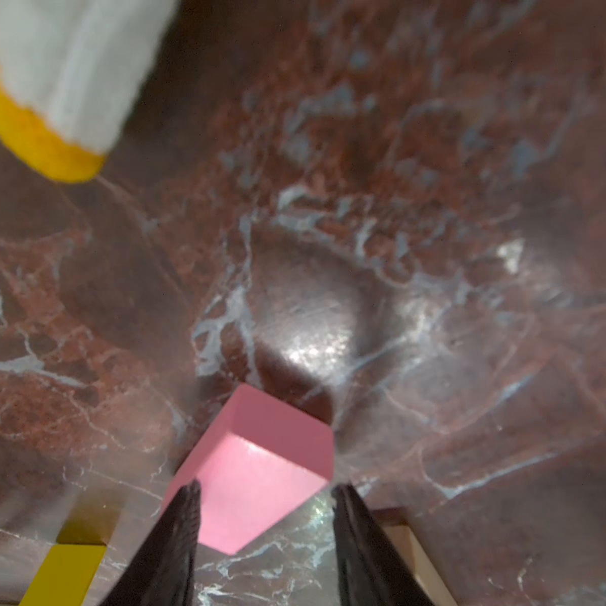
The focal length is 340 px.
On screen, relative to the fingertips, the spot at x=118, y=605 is lower.
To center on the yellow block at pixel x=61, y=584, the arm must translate left.
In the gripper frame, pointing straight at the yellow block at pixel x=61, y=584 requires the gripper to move down.
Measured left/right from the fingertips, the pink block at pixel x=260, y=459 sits 2 millimeters left.
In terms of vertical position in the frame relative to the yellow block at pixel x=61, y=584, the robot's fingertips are further up.
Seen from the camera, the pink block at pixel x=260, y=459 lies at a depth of 82 millimeters.
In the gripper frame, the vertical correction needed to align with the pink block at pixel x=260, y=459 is 20 millimeters up.
